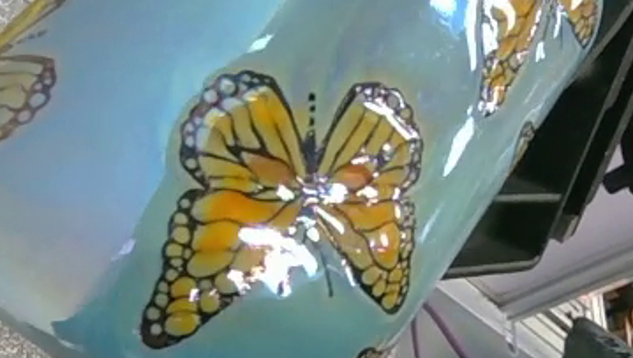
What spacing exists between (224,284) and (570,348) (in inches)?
2.74

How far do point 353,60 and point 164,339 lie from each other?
41 millimetres

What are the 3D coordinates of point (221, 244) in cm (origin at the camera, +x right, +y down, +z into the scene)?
(-1.1, 0.8, 8.9)

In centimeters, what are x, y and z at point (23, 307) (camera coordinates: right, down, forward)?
(-3.2, 1.4, 8.7)

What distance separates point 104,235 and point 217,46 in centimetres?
2.5

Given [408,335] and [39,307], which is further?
[408,335]

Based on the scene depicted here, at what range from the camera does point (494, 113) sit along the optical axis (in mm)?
109

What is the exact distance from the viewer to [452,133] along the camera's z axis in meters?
0.11

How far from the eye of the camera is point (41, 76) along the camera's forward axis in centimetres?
9.3

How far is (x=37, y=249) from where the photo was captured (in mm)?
87

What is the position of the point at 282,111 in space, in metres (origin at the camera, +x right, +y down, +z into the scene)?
(-0.004, -0.008, 0.093)

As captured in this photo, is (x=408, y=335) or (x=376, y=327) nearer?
(x=376, y=327)

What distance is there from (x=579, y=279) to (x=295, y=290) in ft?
2.80

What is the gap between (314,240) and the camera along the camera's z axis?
9.4 cm

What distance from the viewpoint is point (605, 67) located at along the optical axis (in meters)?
0.21

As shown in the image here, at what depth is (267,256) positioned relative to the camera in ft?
0.30

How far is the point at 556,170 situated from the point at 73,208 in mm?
167

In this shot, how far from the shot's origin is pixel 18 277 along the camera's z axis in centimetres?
8.7

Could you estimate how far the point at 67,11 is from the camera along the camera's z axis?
0.10 meters
